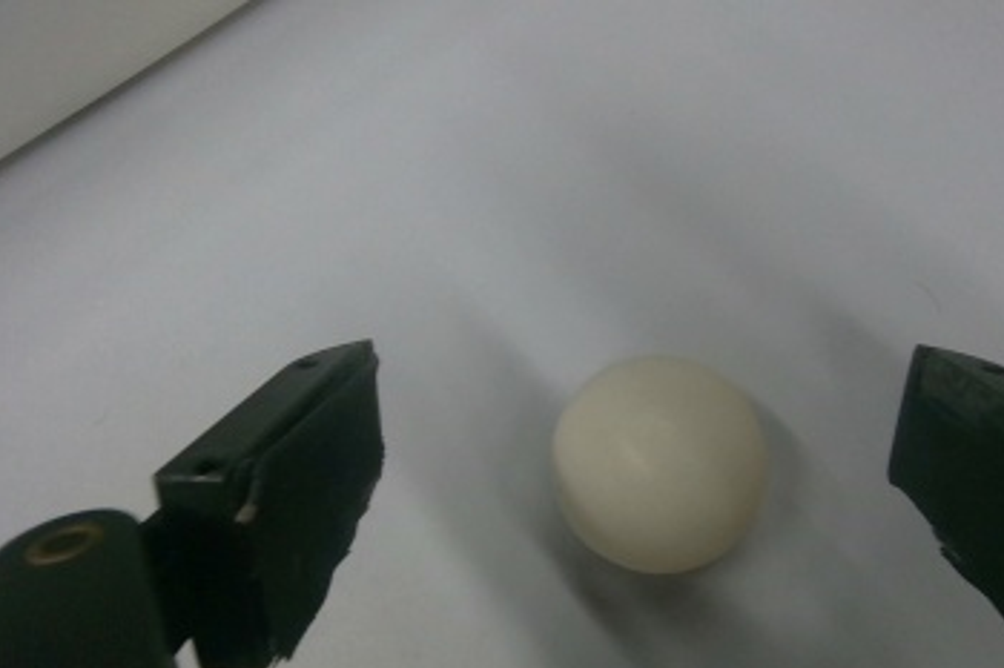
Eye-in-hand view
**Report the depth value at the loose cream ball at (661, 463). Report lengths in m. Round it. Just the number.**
0.10

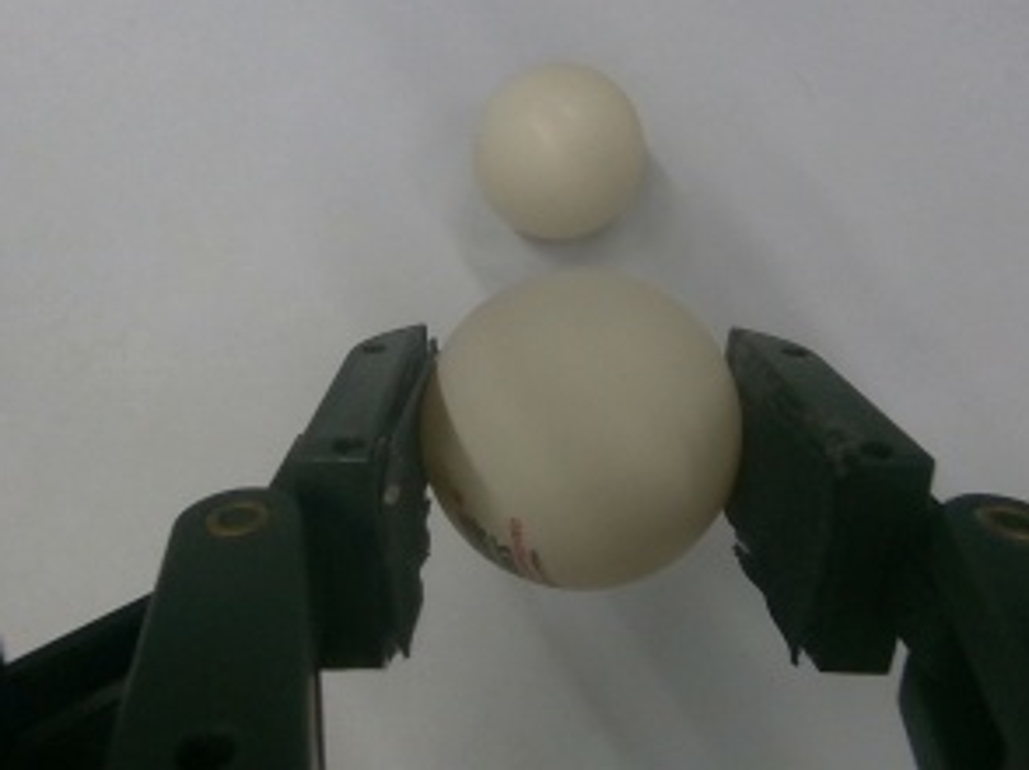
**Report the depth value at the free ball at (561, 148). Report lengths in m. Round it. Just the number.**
0.16

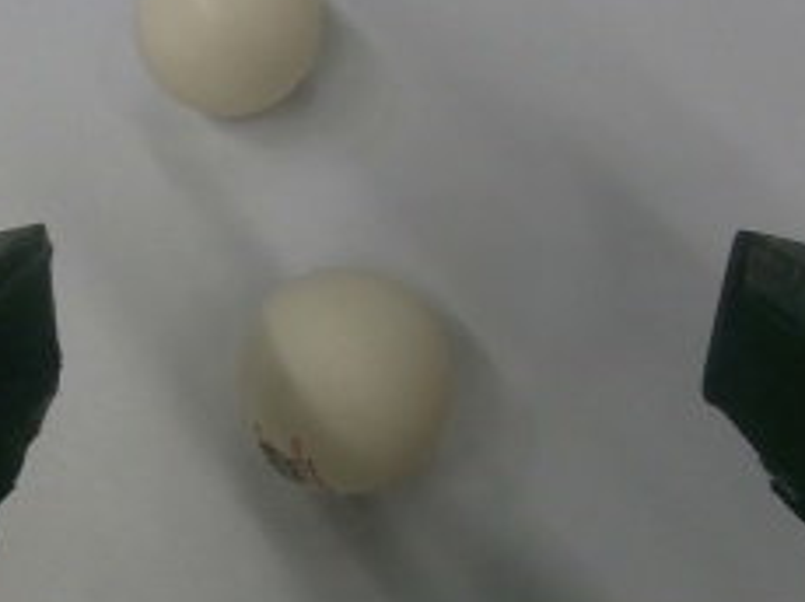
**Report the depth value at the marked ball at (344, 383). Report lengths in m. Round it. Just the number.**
0.12

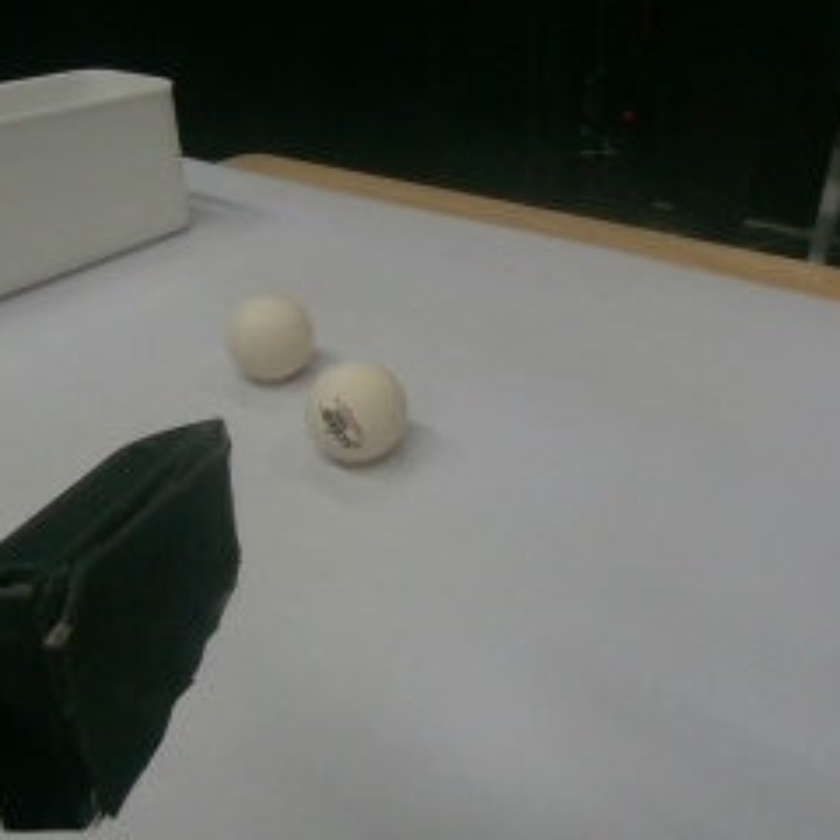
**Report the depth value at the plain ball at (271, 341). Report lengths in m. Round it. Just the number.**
0.34

